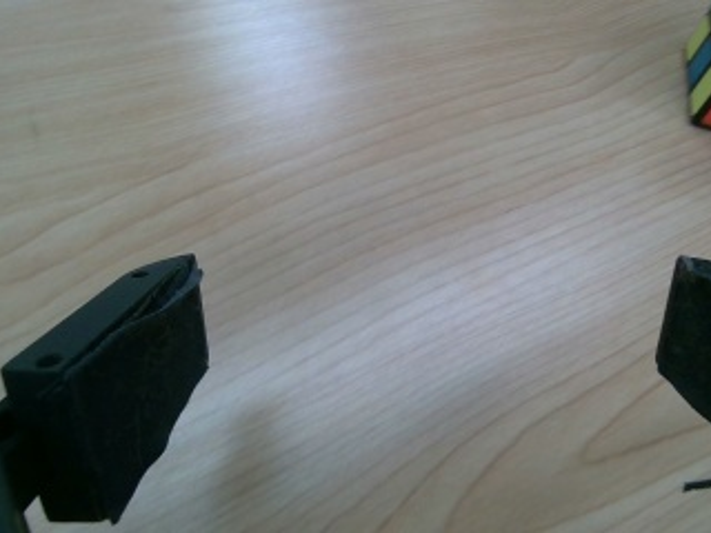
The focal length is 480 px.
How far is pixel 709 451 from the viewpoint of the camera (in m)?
0.12

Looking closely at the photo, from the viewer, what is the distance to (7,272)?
0.14 meters

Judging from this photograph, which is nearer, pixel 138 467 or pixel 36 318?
pixel 138 467

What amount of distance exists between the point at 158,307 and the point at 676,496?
12.5cm

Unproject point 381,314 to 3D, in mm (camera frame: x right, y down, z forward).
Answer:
(7, 14, 138)

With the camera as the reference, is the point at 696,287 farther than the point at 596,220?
No

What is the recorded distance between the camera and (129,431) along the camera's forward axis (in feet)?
0.23

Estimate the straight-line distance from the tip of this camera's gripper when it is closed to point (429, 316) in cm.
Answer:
3.0

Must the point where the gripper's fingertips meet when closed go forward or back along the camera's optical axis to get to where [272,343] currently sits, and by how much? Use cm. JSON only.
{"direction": "forward", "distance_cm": 2.2}

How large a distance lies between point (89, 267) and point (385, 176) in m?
0.10

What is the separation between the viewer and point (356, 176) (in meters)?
0.17

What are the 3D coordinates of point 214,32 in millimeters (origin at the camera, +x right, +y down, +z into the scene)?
(-59, -99, 206)

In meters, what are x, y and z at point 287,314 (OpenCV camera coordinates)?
(-0.019, 0.013, 0.137)

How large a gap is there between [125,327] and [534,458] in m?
0.10

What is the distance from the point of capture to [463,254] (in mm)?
149

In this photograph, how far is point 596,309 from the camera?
0.455 feet

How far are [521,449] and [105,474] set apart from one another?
3.66 inches

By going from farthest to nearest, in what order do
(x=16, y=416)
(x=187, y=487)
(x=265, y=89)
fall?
(x=265, y=89)
(x=187, y=487)
(x=16, y=416)

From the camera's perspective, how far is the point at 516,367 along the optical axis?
0.13 metres

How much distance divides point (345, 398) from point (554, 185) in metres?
0.10

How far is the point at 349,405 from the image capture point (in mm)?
124

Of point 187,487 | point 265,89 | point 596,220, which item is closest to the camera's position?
point 187,487

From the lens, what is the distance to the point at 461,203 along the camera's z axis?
159 millimetres

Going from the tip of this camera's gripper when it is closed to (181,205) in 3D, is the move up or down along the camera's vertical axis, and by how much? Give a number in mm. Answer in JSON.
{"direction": "up", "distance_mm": 22}

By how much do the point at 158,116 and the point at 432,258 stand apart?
0.11 meters

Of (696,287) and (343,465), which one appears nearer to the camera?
(696,287)

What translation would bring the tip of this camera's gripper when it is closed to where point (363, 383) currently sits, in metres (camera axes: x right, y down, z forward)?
(-0.014, 0.029, 0.016)
